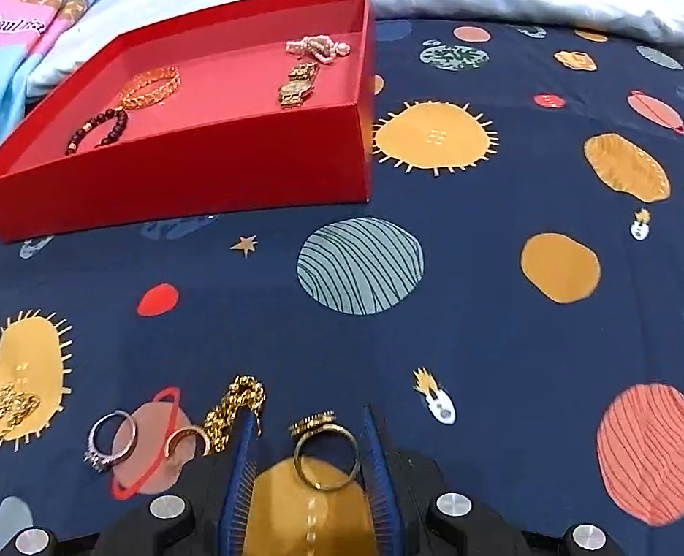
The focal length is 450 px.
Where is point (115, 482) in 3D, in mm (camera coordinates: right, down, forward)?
(-79, 71, 133)

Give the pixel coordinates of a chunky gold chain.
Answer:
[230, 408]

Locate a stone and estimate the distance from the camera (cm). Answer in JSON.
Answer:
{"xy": [112, 441], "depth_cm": 14.4}

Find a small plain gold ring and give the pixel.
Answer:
(188, 441)

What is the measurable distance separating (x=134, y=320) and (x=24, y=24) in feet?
1.915

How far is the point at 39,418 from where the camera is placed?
152mm

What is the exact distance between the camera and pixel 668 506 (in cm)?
10.1

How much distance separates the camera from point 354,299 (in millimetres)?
170

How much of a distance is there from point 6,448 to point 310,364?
0.139 metres

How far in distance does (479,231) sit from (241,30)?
0.984 ft

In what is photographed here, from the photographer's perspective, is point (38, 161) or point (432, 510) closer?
point (432, 510)

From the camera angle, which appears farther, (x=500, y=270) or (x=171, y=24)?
(x=171, y=24)

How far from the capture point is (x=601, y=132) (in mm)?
224

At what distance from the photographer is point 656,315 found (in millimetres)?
145

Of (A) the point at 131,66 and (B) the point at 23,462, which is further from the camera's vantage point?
(A) the point at 131,66

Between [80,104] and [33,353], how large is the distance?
24.1 centimetres

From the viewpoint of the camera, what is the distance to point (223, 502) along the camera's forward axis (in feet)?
0.258

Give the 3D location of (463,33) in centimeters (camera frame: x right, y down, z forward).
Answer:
(10.5, -20.6, 33.2)

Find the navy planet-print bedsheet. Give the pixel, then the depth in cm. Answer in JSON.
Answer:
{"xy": [488, 330], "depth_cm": 15.3}

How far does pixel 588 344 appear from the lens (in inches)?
5.63

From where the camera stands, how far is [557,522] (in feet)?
0.352
